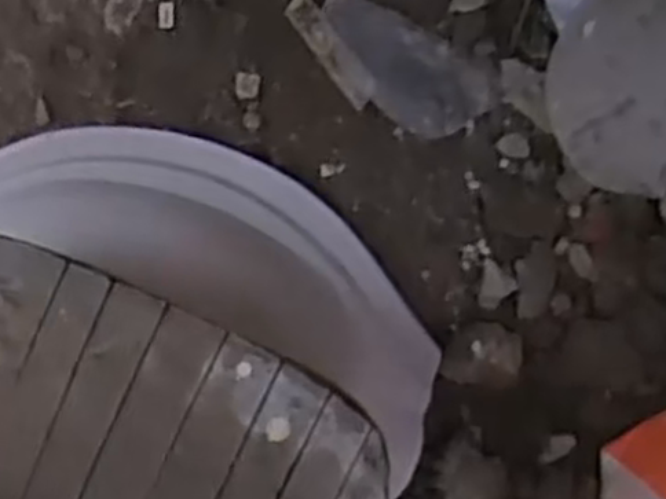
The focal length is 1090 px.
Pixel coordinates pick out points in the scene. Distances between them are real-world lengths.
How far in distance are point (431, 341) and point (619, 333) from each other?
0.515 ft

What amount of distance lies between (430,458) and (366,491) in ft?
1.071

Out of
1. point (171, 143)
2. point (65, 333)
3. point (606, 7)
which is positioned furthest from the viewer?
point (171, 143)

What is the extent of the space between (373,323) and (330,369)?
0.047 meters

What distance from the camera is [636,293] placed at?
0.883m

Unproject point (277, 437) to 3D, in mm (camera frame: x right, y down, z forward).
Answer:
(-29, 99, 566)

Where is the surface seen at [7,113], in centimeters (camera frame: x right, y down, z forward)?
(-26.1, -10.9, 86.7)

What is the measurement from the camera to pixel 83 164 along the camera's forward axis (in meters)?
0.808

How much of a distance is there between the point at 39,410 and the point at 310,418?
0.144 metres

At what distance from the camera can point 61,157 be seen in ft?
2.678

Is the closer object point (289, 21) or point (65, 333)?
point (65, 333)

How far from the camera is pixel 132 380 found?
1.862 ft

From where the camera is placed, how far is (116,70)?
864mm

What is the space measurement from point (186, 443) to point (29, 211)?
1.009 feet

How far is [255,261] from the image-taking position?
2.610 ft

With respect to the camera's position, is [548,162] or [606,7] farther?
[548,162]

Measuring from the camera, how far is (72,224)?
0.797m

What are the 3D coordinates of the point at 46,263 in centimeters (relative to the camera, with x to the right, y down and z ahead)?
(-15.0, 0.7, 56.3)

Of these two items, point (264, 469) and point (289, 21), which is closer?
point (264, 469)

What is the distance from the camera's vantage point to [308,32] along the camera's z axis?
0.873 meters

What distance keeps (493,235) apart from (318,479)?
36.2 centimetres

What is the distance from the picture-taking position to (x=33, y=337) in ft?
1.856

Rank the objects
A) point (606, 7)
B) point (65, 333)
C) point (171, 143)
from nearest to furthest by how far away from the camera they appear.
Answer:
point (65, 333) → point (606, 7) → point (171, 143)
